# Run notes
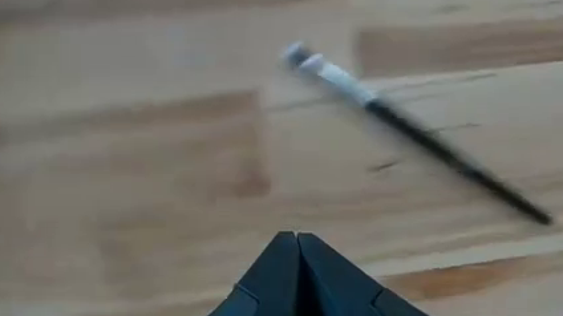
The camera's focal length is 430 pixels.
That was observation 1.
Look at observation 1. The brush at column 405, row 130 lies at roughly eighteen centimetres from the camera.
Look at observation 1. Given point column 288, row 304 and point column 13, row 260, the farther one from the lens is point column 13, row 260.
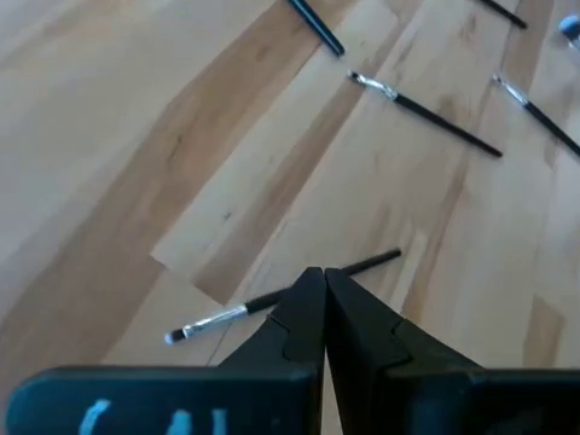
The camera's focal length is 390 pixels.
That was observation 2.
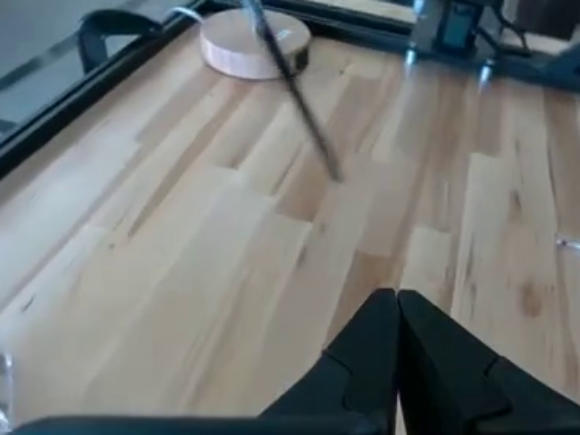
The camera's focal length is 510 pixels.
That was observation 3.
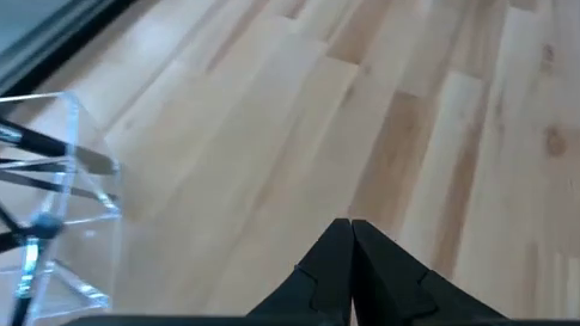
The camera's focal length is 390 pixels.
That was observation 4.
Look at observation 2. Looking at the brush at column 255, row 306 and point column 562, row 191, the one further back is point column 562, row 191.
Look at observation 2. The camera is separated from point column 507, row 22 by thirty-nine centimetres.
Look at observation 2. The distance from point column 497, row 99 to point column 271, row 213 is twenty-five centimetres.
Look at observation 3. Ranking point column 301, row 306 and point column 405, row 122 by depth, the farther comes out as point column 405, row 122.
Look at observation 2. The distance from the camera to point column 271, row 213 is twenty-two centimetres.
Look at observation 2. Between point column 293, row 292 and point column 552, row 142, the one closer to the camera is point column 293, row 292.
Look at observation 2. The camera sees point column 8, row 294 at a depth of sixteen centimetres.
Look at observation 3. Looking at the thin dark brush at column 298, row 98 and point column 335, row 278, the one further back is the thin dark brush at column 298, row 98.
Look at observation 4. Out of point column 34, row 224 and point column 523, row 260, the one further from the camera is point column 523, row 260.
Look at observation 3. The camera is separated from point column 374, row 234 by forty-five centimetres.
